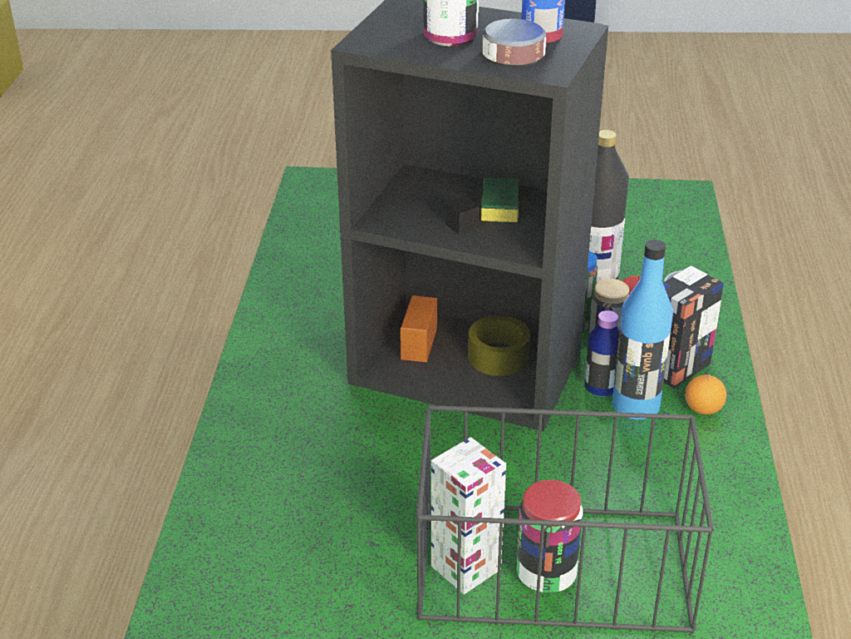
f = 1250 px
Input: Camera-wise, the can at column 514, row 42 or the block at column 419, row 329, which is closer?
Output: the can
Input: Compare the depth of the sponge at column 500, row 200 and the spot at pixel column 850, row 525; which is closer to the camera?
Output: the sponge at column 500, row 200
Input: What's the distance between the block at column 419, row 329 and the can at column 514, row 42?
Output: approx. 0.56 metres
